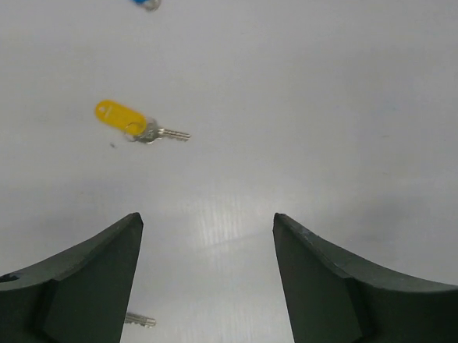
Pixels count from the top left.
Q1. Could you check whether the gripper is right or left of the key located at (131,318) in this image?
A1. right

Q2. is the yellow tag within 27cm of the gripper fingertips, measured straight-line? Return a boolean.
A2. true

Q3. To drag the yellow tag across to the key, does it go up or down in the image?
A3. down

